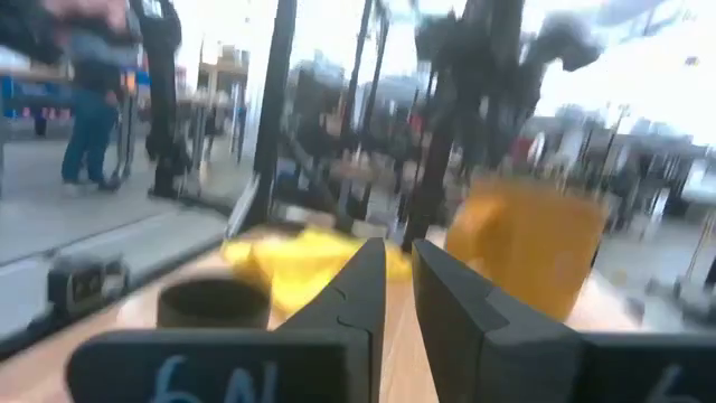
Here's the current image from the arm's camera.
gap fingertips the black cup near [209, 302] - 0.220 meters
